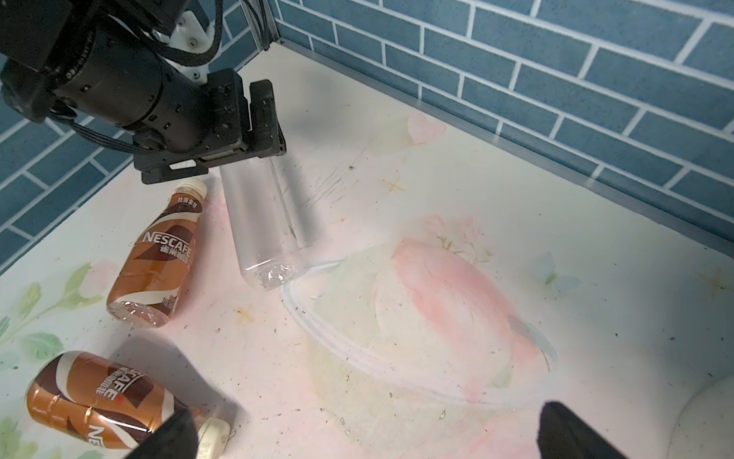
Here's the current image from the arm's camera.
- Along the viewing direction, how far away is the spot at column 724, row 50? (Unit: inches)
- 10.6 inches
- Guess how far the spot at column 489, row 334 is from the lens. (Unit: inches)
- 13.5 inches
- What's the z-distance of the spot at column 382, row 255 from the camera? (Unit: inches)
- 15.3 inches
